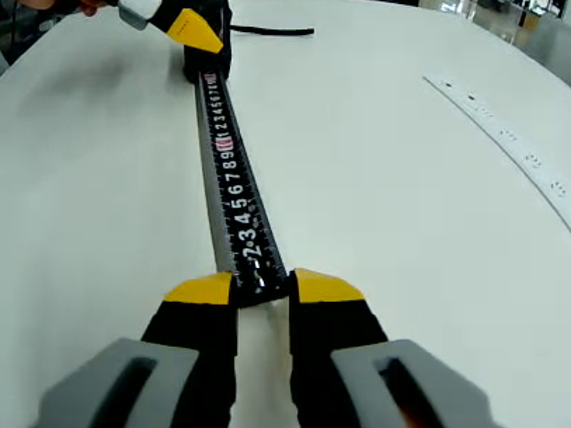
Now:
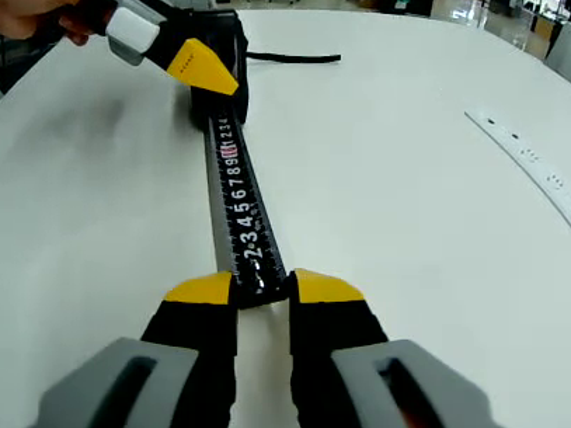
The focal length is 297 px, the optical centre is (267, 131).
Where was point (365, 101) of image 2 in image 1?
[335, 64]
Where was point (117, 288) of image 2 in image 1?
[122, 192]
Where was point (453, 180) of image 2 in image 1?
[409, 124]
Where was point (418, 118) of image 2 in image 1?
[382, 78]
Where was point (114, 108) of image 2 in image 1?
[118, 68]
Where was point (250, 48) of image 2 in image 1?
[236, 21]
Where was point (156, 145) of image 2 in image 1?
[156, 92]
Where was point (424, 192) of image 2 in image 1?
[381, 130]
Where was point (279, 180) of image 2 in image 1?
[258, 115]
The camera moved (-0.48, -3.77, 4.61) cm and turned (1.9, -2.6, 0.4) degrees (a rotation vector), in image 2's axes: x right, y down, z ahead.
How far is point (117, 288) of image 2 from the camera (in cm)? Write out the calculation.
Same point in image 1: (122, 192)
Lens distortion: too large to triangulate
Depth by eye ≈ 12.6 cm
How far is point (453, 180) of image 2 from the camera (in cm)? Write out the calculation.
Same point in image 1: (409, 124)
Lens distortion: too large to triangulate
Depth by eye ≈ 19.8 cm
